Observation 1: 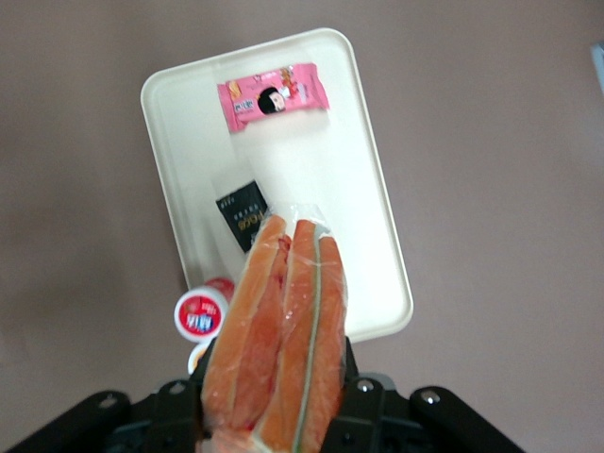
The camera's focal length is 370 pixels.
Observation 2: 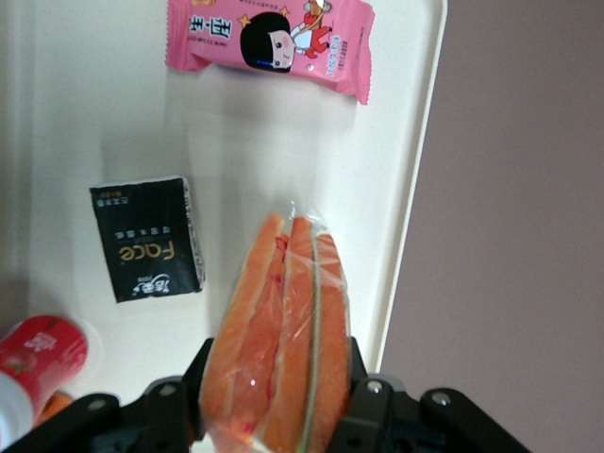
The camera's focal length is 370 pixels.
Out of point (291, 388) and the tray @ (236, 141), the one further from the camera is the tray @ (236, 141).
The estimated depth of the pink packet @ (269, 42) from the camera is 198 mm.
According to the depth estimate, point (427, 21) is 242 mm from the camera.
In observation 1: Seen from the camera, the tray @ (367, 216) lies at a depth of 452 mm.
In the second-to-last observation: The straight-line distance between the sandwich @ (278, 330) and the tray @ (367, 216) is 338 mm.
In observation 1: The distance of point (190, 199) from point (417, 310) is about 318 mm.
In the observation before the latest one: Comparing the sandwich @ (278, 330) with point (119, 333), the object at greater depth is point (119, 333).
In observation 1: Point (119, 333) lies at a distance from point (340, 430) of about 467 mm.
